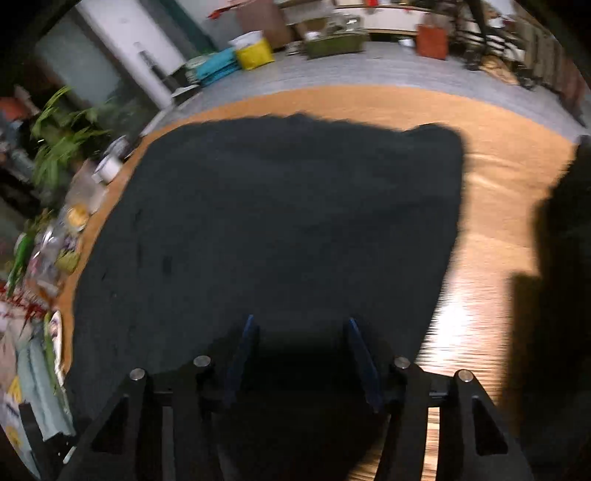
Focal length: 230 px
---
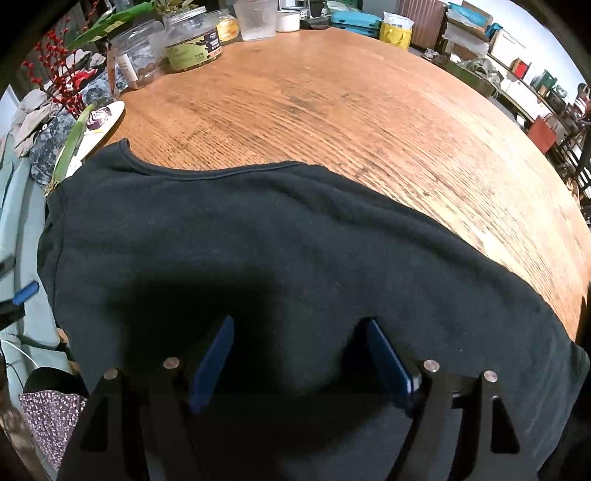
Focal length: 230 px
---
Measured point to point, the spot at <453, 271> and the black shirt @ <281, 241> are 11.2 cm apart.
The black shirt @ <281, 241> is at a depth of 13.5 cm.
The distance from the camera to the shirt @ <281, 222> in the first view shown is 18.9 cm.
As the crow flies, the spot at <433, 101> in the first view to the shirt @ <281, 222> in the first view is 28.5 cm.
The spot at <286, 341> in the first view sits 14.9 cm from the camera.
